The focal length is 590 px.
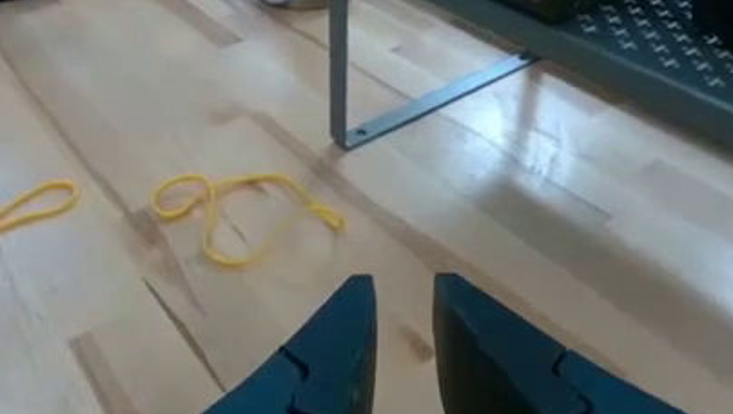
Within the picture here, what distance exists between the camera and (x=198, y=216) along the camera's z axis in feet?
1.10

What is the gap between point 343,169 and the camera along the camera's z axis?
1.217 ft

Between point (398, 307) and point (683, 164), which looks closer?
point (398, 307)

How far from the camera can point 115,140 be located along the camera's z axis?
386 mm

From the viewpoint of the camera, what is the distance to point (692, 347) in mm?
281

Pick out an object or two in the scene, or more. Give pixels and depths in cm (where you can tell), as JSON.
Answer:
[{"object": "rubber bands", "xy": [244, 211]}, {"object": "stand", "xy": [635, 19], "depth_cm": 22.7}]

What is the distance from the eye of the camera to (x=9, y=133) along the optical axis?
1.271 ft

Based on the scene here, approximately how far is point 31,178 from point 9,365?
0.14m

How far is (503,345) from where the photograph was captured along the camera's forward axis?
0.253 feet

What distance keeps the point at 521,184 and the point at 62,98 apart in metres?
0.33

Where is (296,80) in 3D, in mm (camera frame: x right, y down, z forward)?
(-53, -95, 447)

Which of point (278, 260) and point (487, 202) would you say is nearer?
point (278, 260)

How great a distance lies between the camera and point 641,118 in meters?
0.42

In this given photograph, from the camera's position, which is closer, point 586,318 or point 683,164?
point 586,318

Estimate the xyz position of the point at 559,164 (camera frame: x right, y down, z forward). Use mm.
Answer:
(125, -28, 383)

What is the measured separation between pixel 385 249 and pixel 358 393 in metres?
0.26

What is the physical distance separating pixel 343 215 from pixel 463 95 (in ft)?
0.51

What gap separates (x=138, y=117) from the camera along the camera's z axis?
0.41 m
